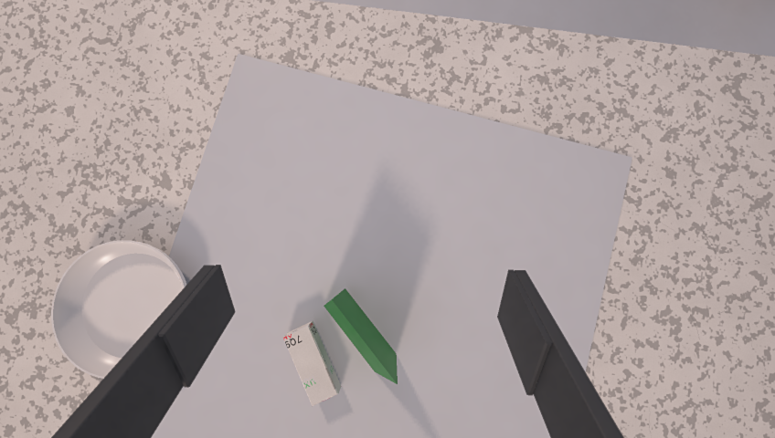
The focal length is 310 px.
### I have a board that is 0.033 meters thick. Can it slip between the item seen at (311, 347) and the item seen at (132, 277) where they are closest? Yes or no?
Yes

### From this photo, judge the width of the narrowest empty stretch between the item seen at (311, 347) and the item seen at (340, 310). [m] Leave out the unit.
0.013

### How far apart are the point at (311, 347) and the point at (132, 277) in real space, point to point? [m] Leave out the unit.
0.146

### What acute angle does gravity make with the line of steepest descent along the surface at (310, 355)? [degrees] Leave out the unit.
90

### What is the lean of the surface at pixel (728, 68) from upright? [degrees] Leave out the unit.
90

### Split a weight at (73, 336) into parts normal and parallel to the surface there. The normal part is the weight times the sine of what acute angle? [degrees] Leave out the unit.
41

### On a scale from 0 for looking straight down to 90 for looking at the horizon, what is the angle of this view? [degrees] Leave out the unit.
5

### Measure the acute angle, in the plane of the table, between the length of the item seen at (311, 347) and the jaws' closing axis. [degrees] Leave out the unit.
64

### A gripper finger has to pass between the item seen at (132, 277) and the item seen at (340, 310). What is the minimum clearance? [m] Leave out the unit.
0.094

